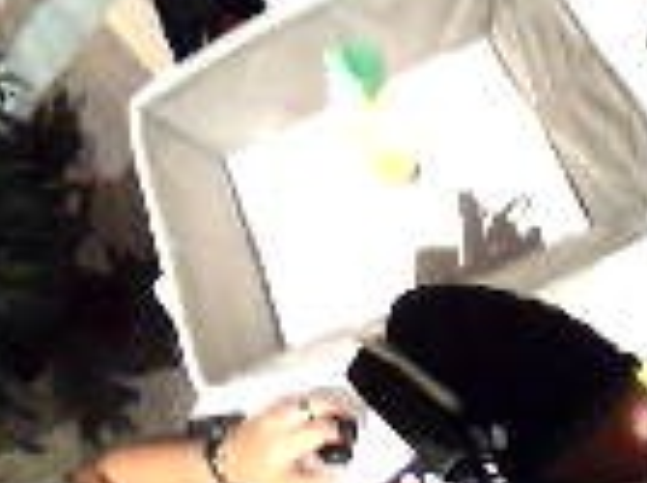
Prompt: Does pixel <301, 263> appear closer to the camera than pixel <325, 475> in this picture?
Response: nope

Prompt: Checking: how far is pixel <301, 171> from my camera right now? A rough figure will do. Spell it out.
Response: thirty-nine centimetres

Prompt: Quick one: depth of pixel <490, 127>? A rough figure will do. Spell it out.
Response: thirty-six centimetres

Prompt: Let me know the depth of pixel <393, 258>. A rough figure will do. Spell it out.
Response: thirty-seven centimetres

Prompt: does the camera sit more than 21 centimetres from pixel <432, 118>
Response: yep

